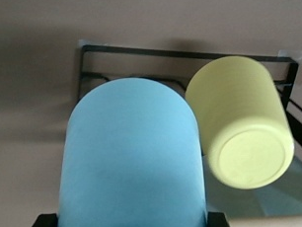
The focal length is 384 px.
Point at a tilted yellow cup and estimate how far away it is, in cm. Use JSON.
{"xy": [241, 120], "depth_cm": 23.8}
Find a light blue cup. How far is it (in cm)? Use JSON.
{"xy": [128, 181], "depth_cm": 14.3}
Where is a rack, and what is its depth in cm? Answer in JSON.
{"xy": [134, 50], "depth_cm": 36.8}
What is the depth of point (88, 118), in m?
0.177
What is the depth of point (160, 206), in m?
0.137
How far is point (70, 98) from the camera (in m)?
0.377
